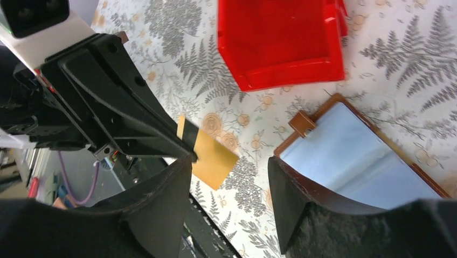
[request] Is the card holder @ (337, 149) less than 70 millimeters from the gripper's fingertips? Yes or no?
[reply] No
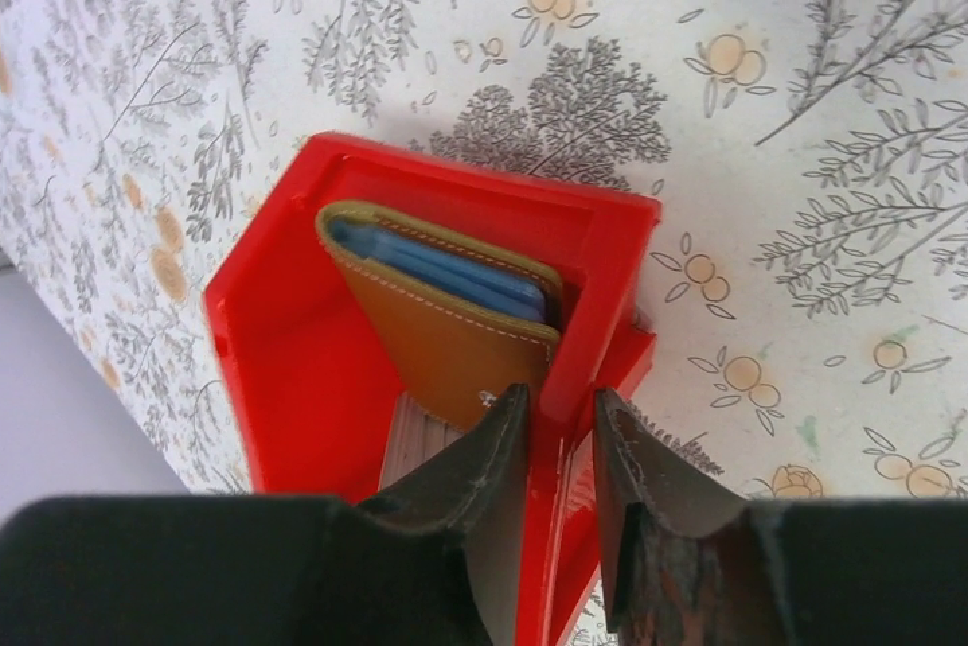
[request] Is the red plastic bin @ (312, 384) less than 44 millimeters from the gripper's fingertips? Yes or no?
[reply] No
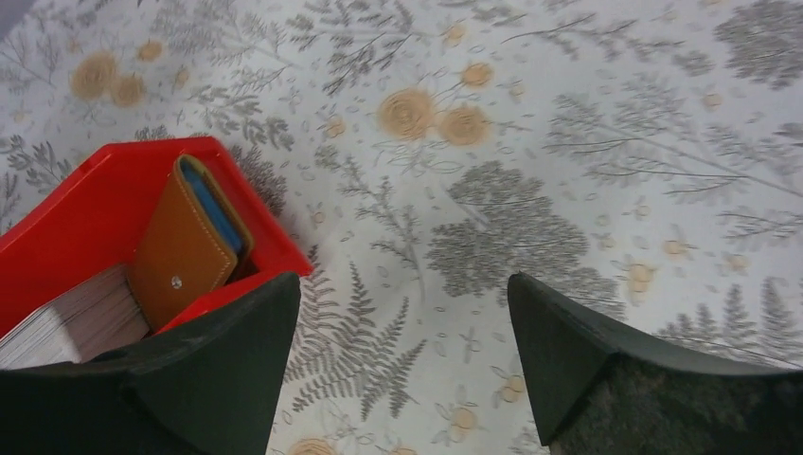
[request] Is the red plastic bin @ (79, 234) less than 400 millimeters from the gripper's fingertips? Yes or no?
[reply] Yes
